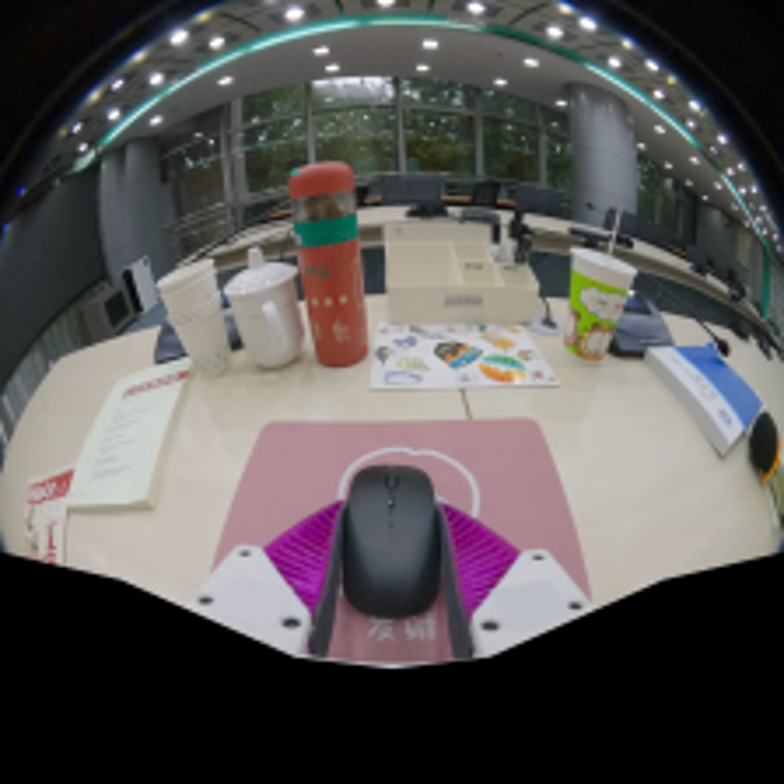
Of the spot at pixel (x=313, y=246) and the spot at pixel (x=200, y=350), the spot at pixel (x=313, y=246) is higher.
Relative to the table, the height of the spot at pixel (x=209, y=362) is 0.9 inches.
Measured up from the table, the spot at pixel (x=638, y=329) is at 1.2 inches.
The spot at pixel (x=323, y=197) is 7.5 inches above the table.
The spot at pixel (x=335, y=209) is 6.9 inches above the table.
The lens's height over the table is 7.8 inches.
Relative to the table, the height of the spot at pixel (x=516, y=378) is 0.0 inches.
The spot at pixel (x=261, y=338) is 2.0 inches above the table.
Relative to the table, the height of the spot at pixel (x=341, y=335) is 1.7 inches.
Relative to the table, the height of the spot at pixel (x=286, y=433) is 0.0 inches.
